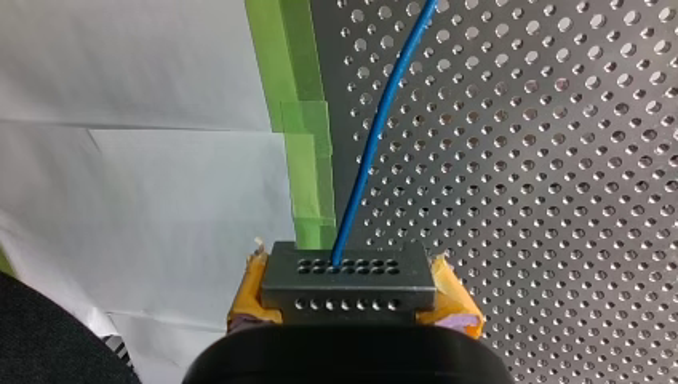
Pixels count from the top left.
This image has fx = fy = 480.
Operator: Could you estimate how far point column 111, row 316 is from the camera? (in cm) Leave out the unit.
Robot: 60.8
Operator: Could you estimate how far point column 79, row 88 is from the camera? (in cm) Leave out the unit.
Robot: 44.3
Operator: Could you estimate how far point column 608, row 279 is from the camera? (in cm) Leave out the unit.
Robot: 39.9
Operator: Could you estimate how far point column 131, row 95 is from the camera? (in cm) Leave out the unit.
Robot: 43.0
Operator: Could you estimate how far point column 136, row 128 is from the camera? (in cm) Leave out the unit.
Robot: 44.5
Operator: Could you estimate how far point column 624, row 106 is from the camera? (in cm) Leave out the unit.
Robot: 33.7
